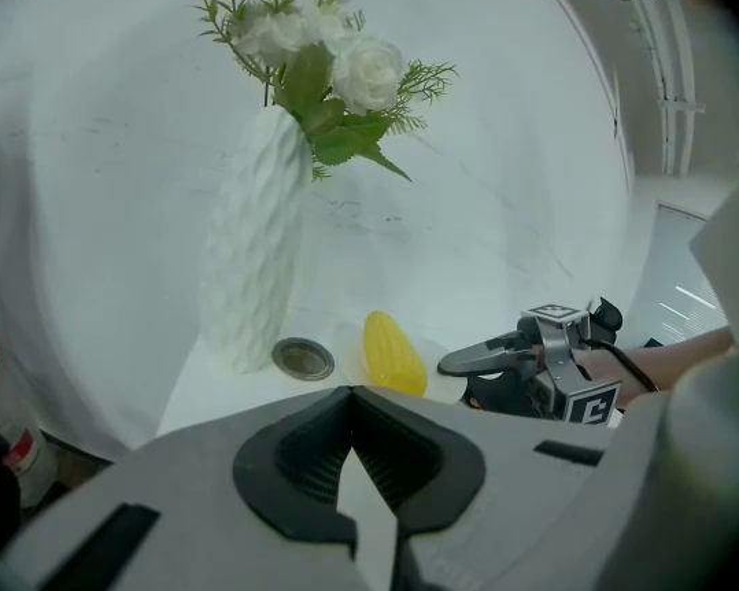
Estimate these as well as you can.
What distance is the white ribbed vase at 248,244 from the camera at? Use millimetres. Roughly is fine. Digits only.
Answer:
114
What distance is the small round metal disc at 305,357 from the camera at? Use millimetres. Roughly is fine. Digits only.
Answer:
228
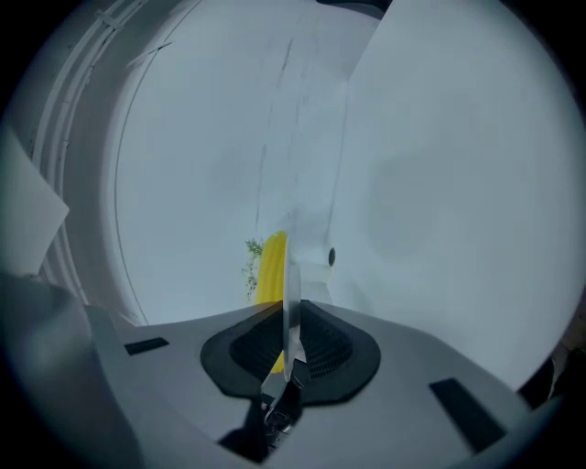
What distance is point 284,215 from the camera at? Use millimetres. Roughly is fine. Digits only.
Answer:
575
What distance is point 336,166 from the camera at? Use millimetres. Roughly is fine. Digits only.
Answer:
531
